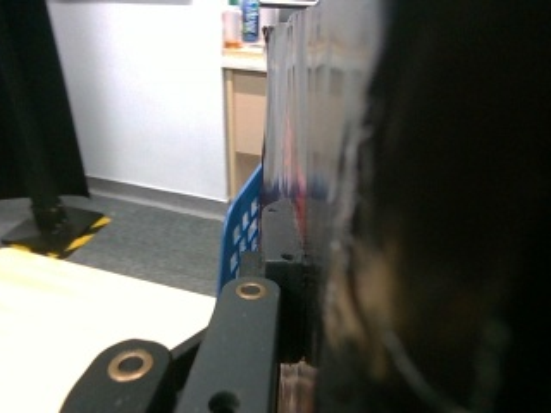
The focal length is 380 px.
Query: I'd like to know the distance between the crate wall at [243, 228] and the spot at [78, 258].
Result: Approximately 4.8 ft
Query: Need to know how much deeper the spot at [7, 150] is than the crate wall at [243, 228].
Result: Approximately 4.0 ft
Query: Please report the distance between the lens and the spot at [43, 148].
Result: Approximately 4.8 ft
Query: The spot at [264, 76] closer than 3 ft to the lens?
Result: No
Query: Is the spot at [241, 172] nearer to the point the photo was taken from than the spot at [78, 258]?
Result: No
